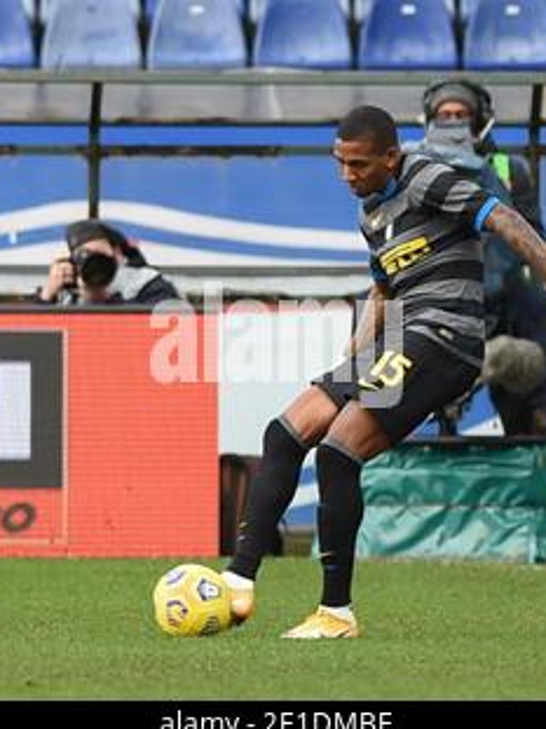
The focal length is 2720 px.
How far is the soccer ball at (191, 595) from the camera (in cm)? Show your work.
Endpoints: (151, 600), (230, 600)
Actual size ~ 30.2 cm
Apparent size = 230 - 151 = 79 px
Distance = focal length * actual size / apparent size = 2720 * 30.2 / 79 = 1039.8 cm
